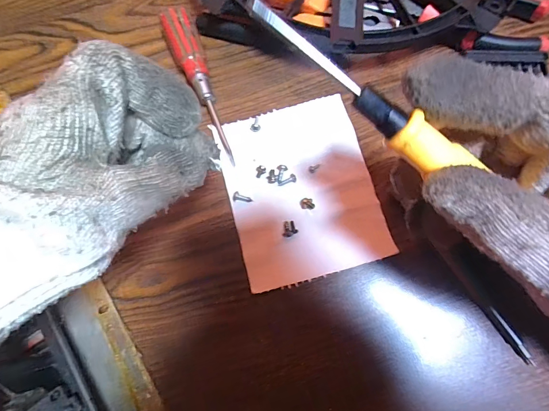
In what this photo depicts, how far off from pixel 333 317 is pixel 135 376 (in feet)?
0.453

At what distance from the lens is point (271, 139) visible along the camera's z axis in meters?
0.265

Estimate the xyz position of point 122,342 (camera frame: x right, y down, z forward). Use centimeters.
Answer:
(-10.4, 9.4, 23.4)

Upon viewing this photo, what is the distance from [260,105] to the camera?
27.4 centimetres

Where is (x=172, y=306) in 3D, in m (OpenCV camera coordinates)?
(-0.073, 0.072, 0.244)

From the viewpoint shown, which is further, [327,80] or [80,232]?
[327,80]

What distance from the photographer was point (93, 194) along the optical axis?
0.135 m

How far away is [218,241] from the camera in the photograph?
9.89 inches

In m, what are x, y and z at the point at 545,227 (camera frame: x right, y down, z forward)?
(0.098, 0.008, 0.124)

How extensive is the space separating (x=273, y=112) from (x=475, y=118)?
0.161m

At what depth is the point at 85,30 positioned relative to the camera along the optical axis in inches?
11.93

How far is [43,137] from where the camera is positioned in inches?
4.87

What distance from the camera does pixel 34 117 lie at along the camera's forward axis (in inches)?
4.88

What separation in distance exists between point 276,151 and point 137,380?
0.185 m

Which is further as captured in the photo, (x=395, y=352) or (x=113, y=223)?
(x=395, y=352)

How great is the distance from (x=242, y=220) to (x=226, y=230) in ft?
0.046

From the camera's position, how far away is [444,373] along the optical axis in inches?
8.84

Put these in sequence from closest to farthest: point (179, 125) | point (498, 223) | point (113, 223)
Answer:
point (498, 223) → point (113, 223) → point (179, 125)

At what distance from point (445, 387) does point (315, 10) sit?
0.289 meters

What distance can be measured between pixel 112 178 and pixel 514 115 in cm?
16.2

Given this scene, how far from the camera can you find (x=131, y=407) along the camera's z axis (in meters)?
0.224

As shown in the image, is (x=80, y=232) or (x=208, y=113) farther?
(x=208, y=113)

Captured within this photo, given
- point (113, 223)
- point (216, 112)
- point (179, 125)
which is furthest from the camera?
point (216, 112)
